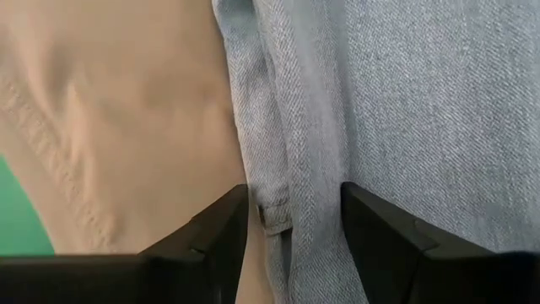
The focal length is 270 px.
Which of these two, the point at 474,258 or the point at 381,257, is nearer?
the point at 474,258

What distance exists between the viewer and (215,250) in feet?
0.206

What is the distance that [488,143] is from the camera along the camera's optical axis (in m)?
0.105

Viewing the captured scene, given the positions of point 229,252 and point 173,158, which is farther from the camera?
point 173,158

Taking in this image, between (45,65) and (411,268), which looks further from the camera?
(45,65)

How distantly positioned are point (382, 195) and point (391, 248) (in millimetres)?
42

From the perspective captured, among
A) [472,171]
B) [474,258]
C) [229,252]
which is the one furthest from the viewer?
[472,171]

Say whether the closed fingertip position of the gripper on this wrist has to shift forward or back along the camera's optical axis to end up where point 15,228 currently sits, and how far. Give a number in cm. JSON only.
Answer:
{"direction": "forward", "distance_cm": 2.7}

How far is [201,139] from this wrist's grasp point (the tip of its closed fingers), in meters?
0.049

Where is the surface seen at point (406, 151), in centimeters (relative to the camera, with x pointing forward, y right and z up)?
(10.8, 5.3, 0.1)

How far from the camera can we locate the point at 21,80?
121mm

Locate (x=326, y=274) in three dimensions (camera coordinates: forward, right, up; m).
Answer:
(0.107, 0.022, -0.047)

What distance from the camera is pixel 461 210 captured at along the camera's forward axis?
0.350 feet

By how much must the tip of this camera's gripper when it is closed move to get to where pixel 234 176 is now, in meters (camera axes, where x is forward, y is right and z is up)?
(0.010, -0.027, 0.008)

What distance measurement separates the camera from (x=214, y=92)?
122 mm

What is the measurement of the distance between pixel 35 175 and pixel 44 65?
0.050 meters

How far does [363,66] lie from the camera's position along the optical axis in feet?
0.361

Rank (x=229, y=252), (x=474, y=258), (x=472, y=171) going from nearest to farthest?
1. (x=474, y=258)
2. (x=229, y=252)
3. (x=472, y=171)

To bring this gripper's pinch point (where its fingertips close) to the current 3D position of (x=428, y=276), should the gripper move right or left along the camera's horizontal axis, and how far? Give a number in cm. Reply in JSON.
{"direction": "right", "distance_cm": 2.3}

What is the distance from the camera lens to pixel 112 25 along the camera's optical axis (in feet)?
0.388

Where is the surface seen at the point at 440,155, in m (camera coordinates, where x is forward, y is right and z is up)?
(0.106, 0.066, -0.001)

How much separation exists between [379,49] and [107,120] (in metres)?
0.120

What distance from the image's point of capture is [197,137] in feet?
0.395

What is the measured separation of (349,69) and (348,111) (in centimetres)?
1.7

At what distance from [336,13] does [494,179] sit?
89 millimetres

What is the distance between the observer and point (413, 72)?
108mm
